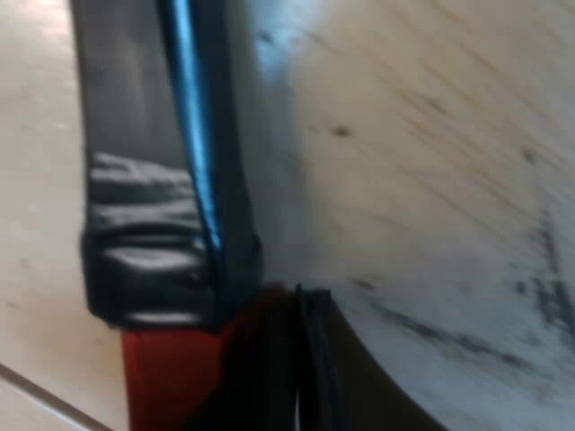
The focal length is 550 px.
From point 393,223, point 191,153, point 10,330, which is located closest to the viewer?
point 191,153

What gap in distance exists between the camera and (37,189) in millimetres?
115

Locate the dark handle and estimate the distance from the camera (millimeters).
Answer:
[166, 153], 87 millimeters

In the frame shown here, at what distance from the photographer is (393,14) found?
0.313 ft

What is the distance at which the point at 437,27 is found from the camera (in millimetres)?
95

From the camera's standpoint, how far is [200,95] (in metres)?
0.086

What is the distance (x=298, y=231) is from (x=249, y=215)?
1.2cm

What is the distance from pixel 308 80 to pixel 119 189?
0.128 feet

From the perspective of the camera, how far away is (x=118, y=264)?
92 mm

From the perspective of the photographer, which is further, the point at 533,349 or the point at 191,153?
the point at 533,349

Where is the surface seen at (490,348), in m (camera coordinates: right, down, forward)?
(0.041, 0.026, 0.115)

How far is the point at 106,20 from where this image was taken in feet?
0.275

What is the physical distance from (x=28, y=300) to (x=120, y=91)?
0.210 feet

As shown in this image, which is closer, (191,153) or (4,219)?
(191,153)

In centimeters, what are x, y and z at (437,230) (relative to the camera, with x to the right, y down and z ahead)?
(2.8, 0.1, 10.8)

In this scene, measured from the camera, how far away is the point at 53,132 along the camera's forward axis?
110 millimetres

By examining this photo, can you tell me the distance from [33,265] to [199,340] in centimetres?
5.0

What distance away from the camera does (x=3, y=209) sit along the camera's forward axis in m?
0.118
